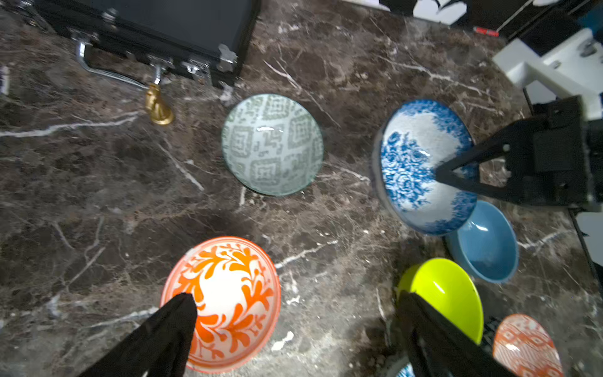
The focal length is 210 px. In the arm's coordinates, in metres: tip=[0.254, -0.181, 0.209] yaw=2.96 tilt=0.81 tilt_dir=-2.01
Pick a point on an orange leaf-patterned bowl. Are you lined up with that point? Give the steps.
Orange leaf-patterned bowl: at (227, 271)
Spot straight below the gripper: (260, 273)
Error right in the picture ≈ -0.038 m
Error up in the picture ≈ 0.002 m
Picture right, in the arm's axes = (cos(yaw), sin(yaw)) = (cos(2.96), sin(2.96)) = (-0.984, 0.181)
Picture up, in the arm's axes = (-sin(yaw), cos(yaw)) = (-0.181, -0.984)
Move = error right × picture right + error up × picture up = -0.038 × (-0.984, 0.181) + 0.002 × (-0.181, -0.984) = (0.037, -0.009) m
Target = tip + move = (0.254, -0.181) + (0.037, -0.009) = (0.291, -0.190) m
Distance to move = √(0.037² + (-0.009)²) = 0.038 m
Lined up (within 0.02 m)? 0.038 ≥ 0.02, so no
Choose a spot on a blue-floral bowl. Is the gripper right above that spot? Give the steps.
Blue-floral bowl: at (424, 135)
Spot straight below the gripper: (260, 273)
Error right in the picture ≈ 0.151 m
Error up in the picture ≈ 0.128 m
Picture right, in the arm's axes = (cos(yaw), sin(yaw)) = (cos(2.96), sin(2.96)) = (-0.984, 0.181)
Picture up, in the arm's axes = (-sin(yaw), cos(yaw)) = (-0.181, -0.984)
Move = error right × picture right + error up × picture up = 0.151 × (-0.984, 0.181) + 0.128 × (-0.181, -0.984) = (-0.172, -0.099) m
Target = tip + move = (0.254, -0.181) + (-0.172, -0.099) = (0.082, -0.280) m
Distance to move = √((-0.172)² + (-0.099)²) = 0.198 m
Lined up (within 0.02 m)? 0.198 ≥ 0.02, so no
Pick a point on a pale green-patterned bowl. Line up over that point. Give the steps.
Pale green-patterned bowl: at (273, 148)
Spot straight below the gripper: (260, 273)
Error right in the picture ≈ 0.011 m
Error up in the picture ≈ 0.150 m
Picture right, in the arm's axes = (cos(yaw), sin(yaw)) = (cos(2.96), sin(2.96)) = (-0.984, 0.181)
Picture up, in the arm's axes = (-sin(yaw), cos(yaw)) = (-0.181, -0.984)
Move = error right × picture right + error up × picture up = 0.011 × (-0.984, 0.181) + 0.150 × (-0.181, -0.984) = (-0.038, -0.146) m
Target = tip + move = (0.254, -0.181) + (-0.038, -0.146) = (0.216, -0.327) m
Distance to move = √((-0.038)² + (-0.146)²) = 0.151 m
Lined up to begin with (within 0.02 m)? 0.151 ≥ 0.02, so no
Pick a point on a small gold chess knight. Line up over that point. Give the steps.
Small gold chess knight: at (160, 112)
Spot straight below the gripper: (260, 273)
Error right in the picture ≈ -0.136 m
Error up in the picture ≈ 0.186 m
Picture right, in the arm's axes = (cos(yaw), sin(yaw)) = (cos(2.96), sin(2.96)) = (-0.984, 0.181)
Picture up, in the arm's axes = (-sin(yaw), cos(yaw)) = (-0.181, -0.984)
Move = error right × picture right + error up × picture up = -0.136 × (-0.984, 0.181) + 0.186 × (-0.181, -0.984) = (0.100, -0.208) m
Target = tip + move = (0.254, -0.181) + (0.100, -0.208) = (0.354, -0.389) m
Distance to move = √(0.100² + (-0.208)²) = 0.231 m
Lined up to begin with (within 0.02 m)? 0.231 ≥ 0.02, so no
